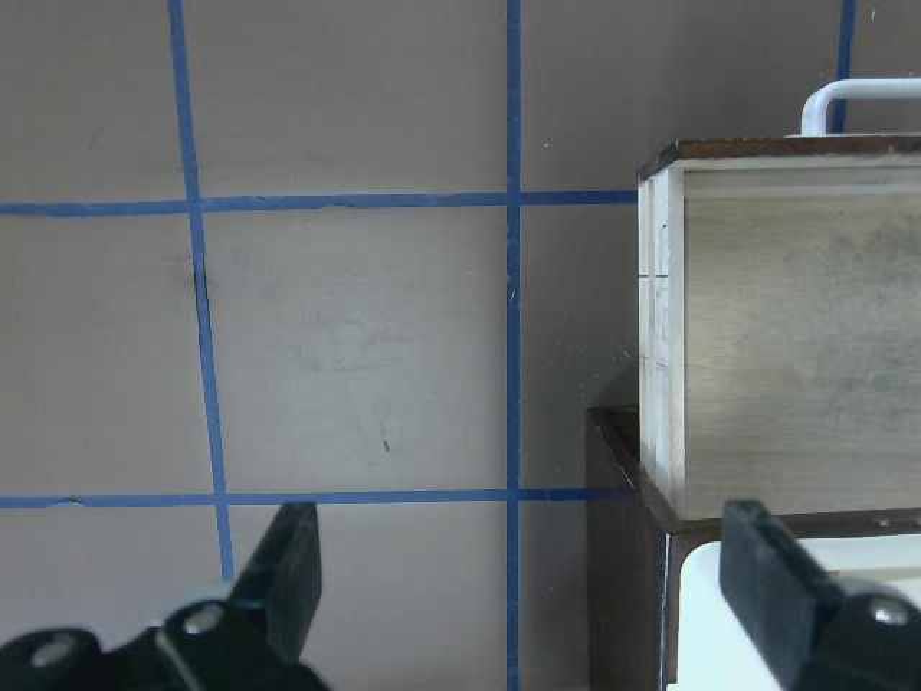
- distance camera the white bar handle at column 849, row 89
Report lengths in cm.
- 35.5cm.
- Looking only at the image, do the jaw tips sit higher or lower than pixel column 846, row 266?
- Lower.
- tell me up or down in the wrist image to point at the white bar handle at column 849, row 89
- Up.
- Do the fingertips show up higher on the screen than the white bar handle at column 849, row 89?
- No.
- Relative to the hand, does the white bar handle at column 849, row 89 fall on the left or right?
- Right.
